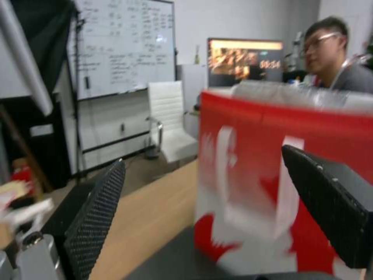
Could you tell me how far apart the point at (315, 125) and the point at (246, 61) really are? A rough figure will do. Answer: 50 in or so.
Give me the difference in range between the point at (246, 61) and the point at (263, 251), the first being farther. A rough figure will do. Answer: Roughly 42 in.
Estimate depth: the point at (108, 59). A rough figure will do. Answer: Its depth is about 89 in.
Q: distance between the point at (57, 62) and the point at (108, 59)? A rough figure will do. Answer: That's roughly 55 in.
